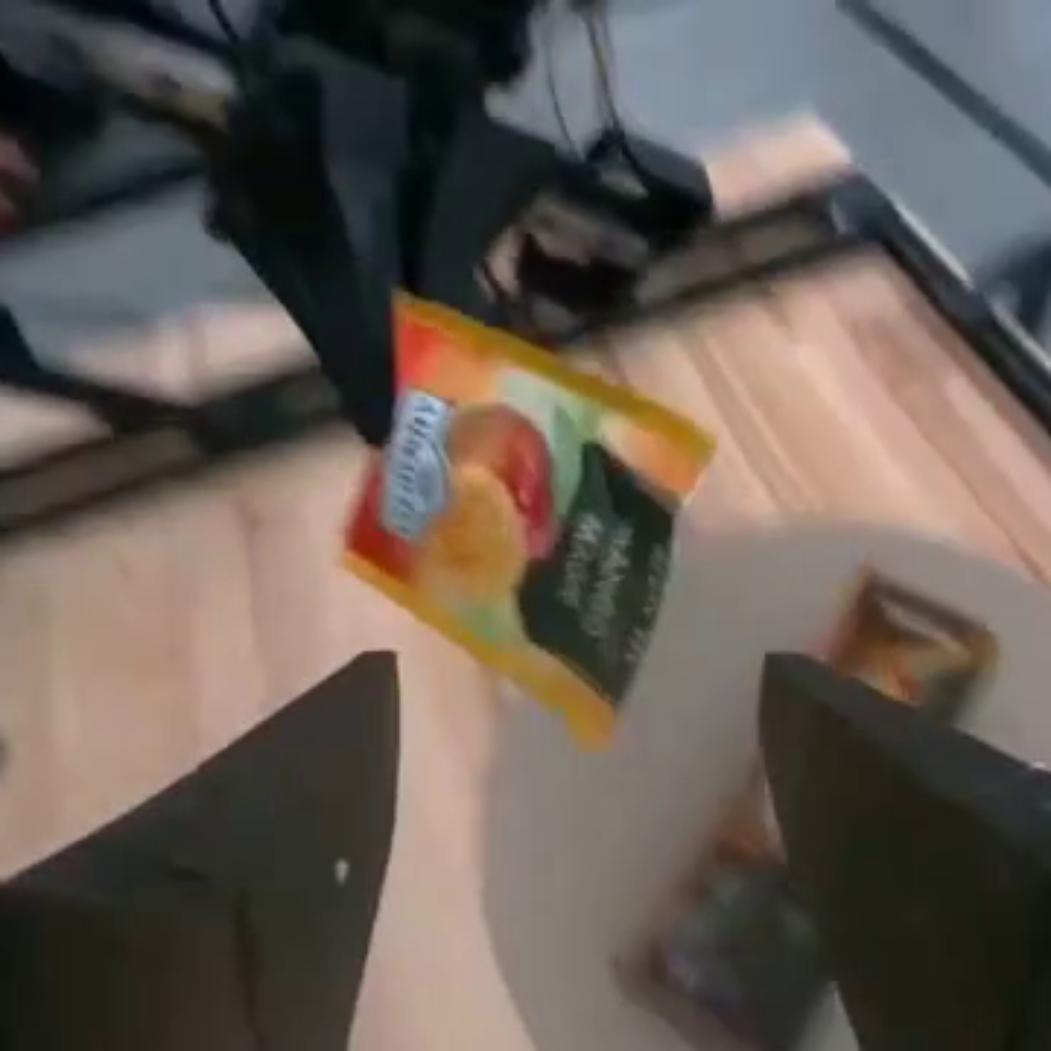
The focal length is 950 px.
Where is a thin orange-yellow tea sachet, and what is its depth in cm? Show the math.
Position in the image: (538, 468)
Opposite edges: (455, 636), (566, 369)
Apparent size = sqrt((566 - 455)**2 + (636 - 369)**2) = 289 px
Real size ~ 5.6 cm
Distance = focal length * real size / apparent size = 950 * 5.6 / 289 = 18.4 cm
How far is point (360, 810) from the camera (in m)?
0.08
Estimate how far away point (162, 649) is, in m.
0.62
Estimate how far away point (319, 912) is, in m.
0.07
